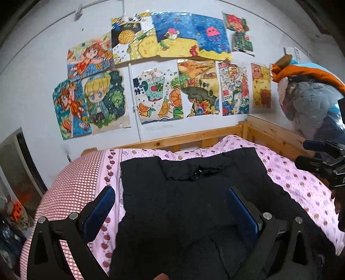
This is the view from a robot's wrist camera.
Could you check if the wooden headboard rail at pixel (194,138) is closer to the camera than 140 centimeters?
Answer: yes
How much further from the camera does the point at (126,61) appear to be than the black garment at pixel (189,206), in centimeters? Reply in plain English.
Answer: The gap is 27.8 centimeters.
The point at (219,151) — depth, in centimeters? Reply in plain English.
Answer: I'd estimate 58.1 centimeters.
